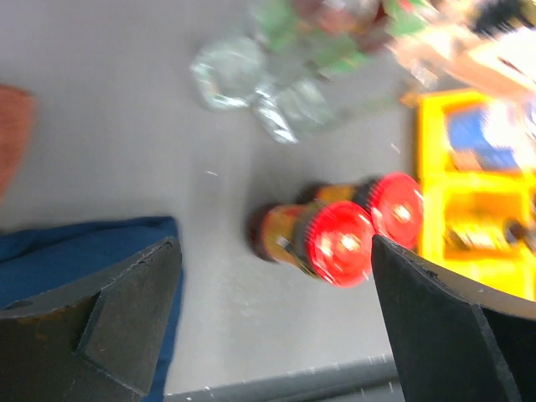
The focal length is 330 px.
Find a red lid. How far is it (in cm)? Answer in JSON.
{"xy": [341, 230], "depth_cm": 25.3}
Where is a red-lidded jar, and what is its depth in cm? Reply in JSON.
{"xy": [324, 239], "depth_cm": 24.6}
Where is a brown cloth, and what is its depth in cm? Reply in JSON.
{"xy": [18, 104], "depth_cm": 25.0}
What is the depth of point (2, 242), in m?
0.24
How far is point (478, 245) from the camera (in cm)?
45.3
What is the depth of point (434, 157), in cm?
45.4
